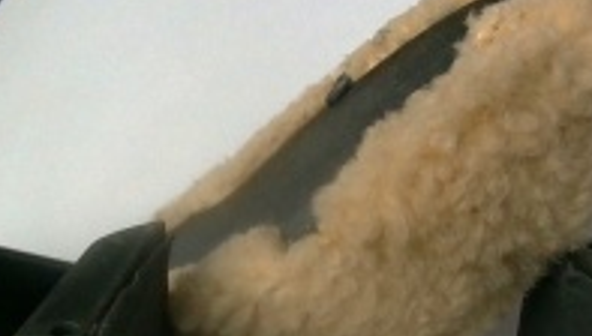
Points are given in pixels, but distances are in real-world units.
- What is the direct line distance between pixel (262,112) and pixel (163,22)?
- 127 millimeters
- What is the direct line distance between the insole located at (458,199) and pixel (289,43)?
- 228 millimeters
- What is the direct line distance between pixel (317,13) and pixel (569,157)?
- 231 millimeters
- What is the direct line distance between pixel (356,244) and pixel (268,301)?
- 15 millimeters
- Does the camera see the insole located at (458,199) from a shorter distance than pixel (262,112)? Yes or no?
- yes
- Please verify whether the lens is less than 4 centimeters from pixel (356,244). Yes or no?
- no
